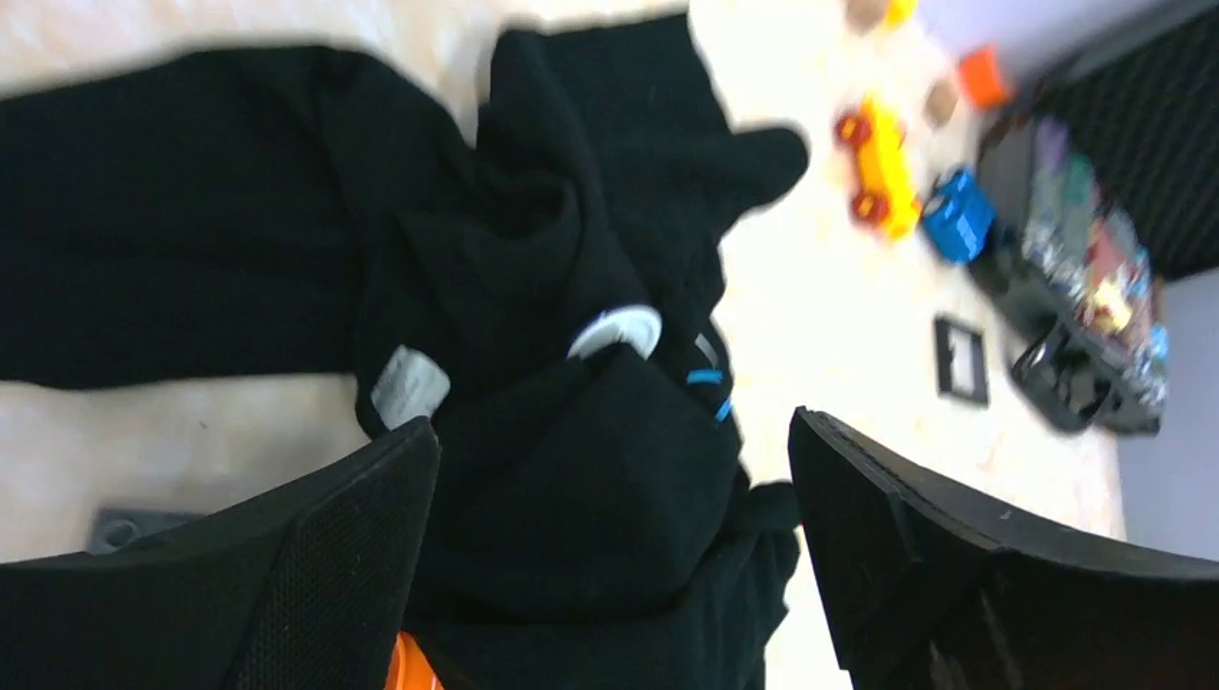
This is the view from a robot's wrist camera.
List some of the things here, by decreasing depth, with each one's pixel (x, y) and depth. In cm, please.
- orange plastic object: [982, 79]; 65.4 cm
- black storage bin: [1078, 378]; 62.7 cm
- brown round object: [942, 101]; 60.4 cm
- blue object: [958, 217]; 52.6 cm
- yellow toy car: [886, 199]; 47.5 cm
- white round object: [637, 325]; 23.4 cm
- black cloth: [597, 522]; 19.6 cm

